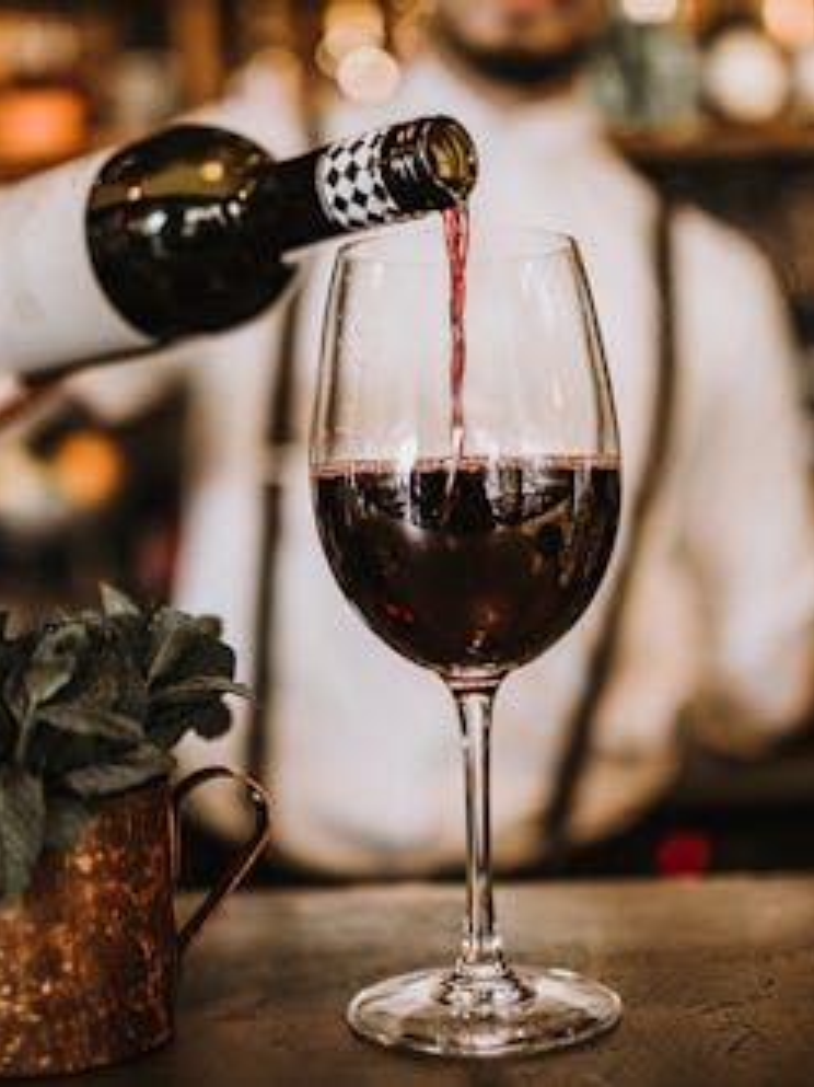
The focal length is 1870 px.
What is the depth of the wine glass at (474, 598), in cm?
77.9
